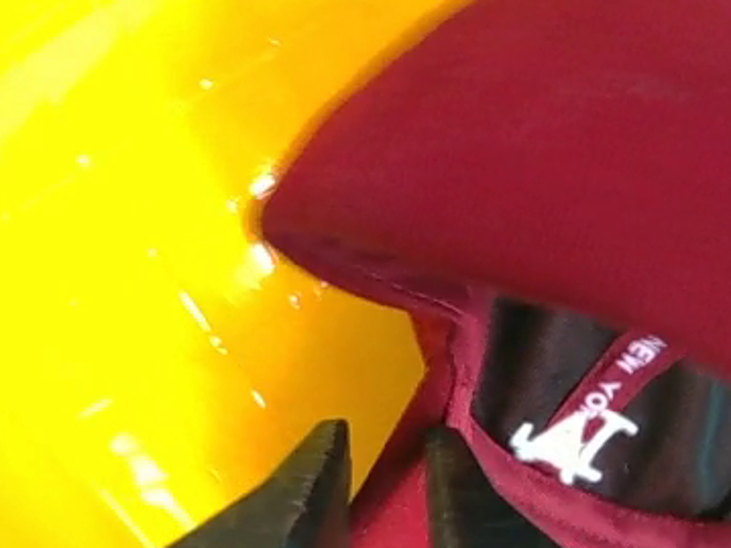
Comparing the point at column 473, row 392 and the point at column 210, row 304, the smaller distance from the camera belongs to the point at column 473, row 392.
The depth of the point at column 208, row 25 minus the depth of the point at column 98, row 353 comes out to -2.8 centimetres.
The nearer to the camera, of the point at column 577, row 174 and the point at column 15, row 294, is the point at column 577, row 174.
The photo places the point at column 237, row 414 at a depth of 22.1 centimetres.
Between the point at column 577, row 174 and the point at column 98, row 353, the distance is 14.0 centimetres.
